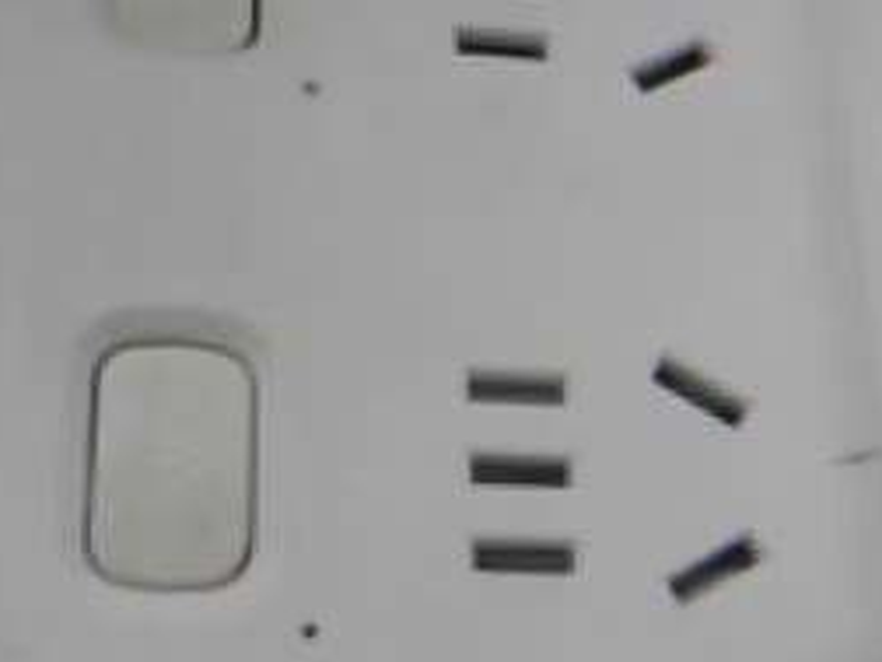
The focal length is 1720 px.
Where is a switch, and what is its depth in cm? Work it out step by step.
Pixel: (169, 460)
Edges: (171, 345), (171, 590)
Span in the image = 590 - 345 = 245 px
Real span ≈ 1.6 cm
Depth = focal length · real span / span in the image = 1720 · 1.6 / 245 = 11.2 cm
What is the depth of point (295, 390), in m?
0.110
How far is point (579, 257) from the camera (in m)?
0.116
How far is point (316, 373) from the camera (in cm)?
11.1
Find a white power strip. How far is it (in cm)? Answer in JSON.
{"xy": [418, 590], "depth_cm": 10.7}
